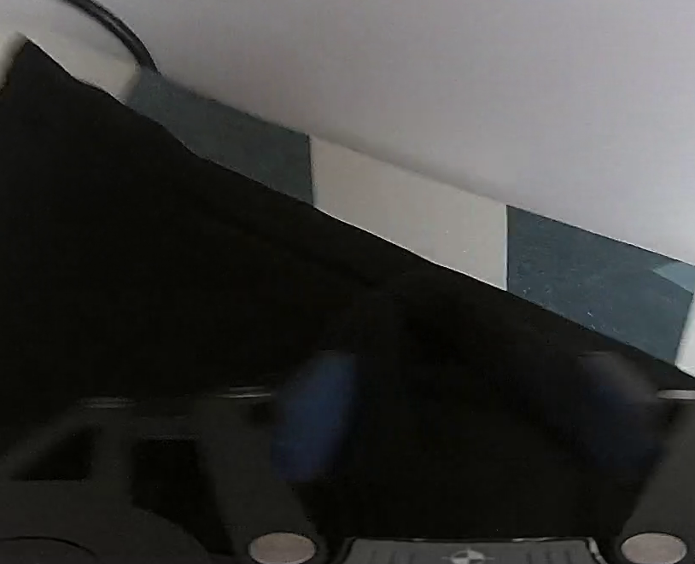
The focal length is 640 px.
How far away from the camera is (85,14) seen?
0.254 m

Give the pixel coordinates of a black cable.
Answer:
(81,2)

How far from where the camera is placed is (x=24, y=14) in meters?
0.254

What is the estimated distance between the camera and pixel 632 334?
0.257m

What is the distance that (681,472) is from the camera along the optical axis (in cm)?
7.2

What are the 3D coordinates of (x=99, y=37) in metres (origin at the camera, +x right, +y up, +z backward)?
(-0.116, 0.105, -0.258)

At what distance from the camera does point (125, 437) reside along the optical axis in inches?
3.56

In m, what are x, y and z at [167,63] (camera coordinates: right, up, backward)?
(-0.084, 0.095, -0.270)

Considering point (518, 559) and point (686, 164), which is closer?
point (518, 559)

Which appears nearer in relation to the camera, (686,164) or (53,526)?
(53,526)

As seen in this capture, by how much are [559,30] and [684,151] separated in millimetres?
86

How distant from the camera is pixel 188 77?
0.885 feet

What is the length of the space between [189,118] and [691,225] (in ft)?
0.800

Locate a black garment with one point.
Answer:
(121,262)

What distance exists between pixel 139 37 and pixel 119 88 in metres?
0.028

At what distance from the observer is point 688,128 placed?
0.787ft

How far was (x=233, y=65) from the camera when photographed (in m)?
0.262

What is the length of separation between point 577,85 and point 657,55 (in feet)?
0.117

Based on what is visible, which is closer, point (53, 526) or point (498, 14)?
point (53, 526)

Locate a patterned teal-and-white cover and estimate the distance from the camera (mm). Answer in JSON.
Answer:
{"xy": [564, 262], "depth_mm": 268}
